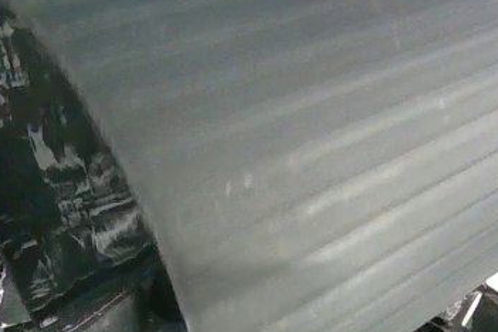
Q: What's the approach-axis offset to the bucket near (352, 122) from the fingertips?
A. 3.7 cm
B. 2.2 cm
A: A
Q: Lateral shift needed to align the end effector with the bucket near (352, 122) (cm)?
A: right: 1.3 cm
